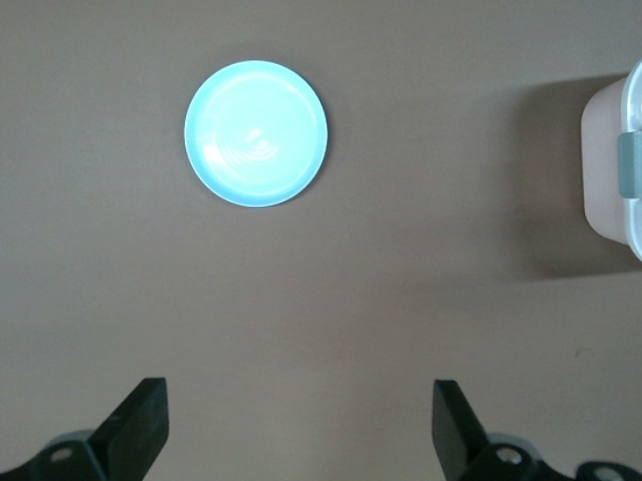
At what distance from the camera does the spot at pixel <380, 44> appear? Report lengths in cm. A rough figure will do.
Around 57 centimetres
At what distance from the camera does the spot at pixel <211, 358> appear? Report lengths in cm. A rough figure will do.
Around 64 centimetres
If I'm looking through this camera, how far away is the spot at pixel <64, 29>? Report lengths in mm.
Around 589 millimetres
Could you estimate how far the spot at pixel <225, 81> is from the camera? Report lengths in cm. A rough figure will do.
Around 58 centimetres
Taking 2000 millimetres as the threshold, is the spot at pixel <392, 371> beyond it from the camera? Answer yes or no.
No
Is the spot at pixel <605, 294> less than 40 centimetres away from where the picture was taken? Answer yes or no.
No
